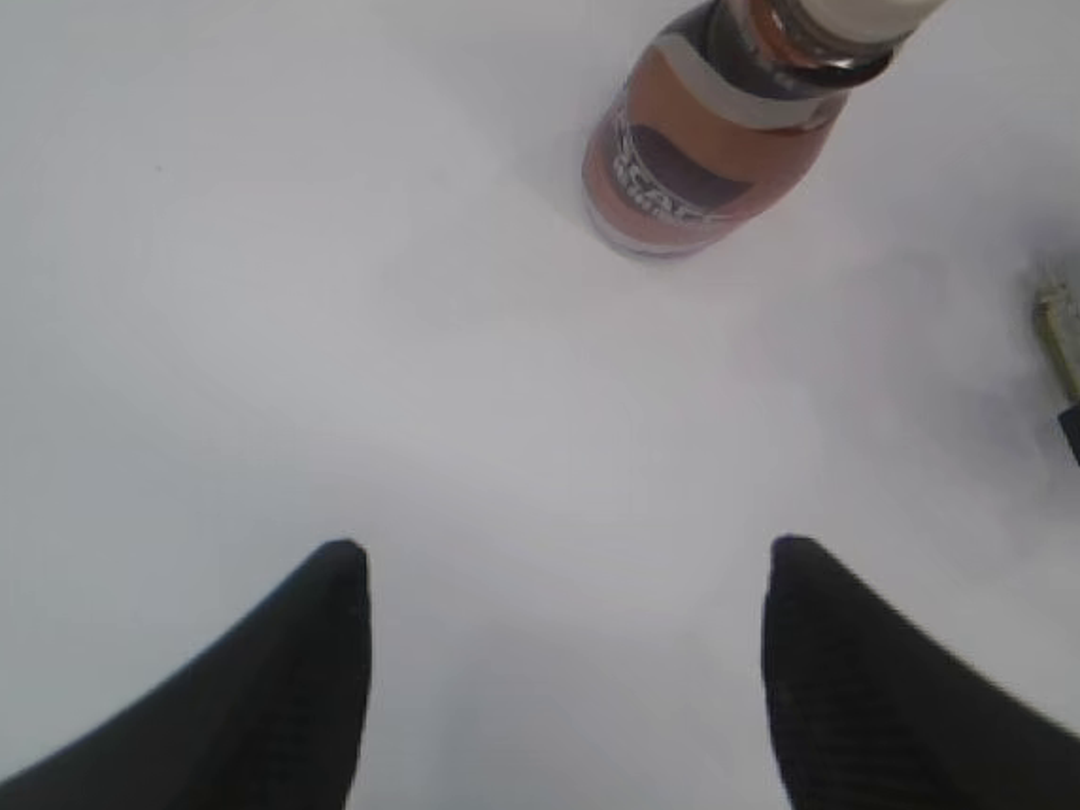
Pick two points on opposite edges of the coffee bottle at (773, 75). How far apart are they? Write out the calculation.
Physical span ≈ 4.4 cm
Edges: (694, 10), (834, 125)
Span in the image = √((834 - 694)² + (125 - 10)²) = 181 px
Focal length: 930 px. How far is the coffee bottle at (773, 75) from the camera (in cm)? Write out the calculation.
Depth = focal length · physical span / span in the image = 930 · 4.4 / 181 = 22.6 cm
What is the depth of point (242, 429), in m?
0.291
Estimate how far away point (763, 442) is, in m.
0.323
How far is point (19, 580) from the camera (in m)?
0.276
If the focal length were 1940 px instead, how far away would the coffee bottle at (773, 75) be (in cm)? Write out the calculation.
Depth = focal length · physical span / span in the image = 1940 · 4.4 / 181 = 47.2 cm
